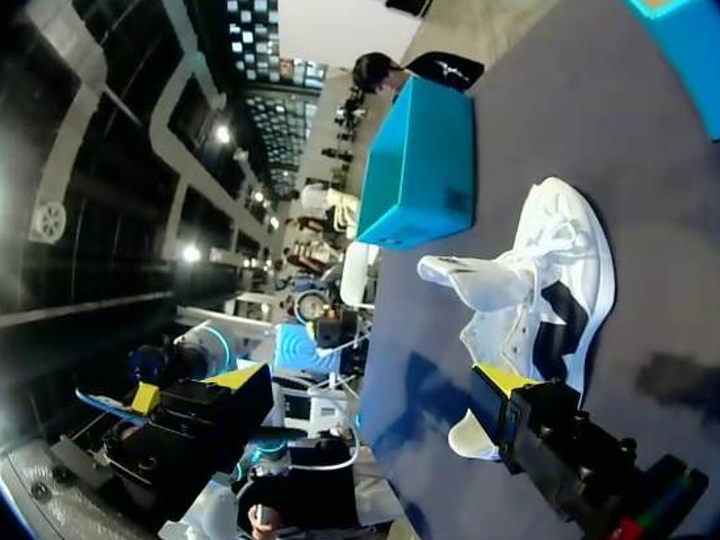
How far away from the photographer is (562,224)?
0.187 metres

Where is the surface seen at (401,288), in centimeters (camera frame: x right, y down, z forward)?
(11.4, 5.1, 75.9)

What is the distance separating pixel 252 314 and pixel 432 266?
668.2 centimetres

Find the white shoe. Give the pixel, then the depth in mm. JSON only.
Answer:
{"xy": [538, 292], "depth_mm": 187}

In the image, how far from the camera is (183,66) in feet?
11.523

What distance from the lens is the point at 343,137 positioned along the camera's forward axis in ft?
20.124

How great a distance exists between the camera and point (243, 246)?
6.886m

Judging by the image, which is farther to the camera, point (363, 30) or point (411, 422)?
point (363, 30)

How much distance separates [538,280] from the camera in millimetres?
189

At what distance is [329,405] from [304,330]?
6.063ft

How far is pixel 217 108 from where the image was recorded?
534.5 centimetres

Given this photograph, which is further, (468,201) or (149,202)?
(149,202)

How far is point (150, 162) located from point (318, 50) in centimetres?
408.2

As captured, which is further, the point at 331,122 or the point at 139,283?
the point at 331,122

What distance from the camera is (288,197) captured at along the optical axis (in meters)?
7.207

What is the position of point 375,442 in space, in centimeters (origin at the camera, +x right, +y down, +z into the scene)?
(4.2, 54.1, 74.9)

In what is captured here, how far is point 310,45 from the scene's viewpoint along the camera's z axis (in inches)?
168.52

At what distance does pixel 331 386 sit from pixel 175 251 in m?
4.655
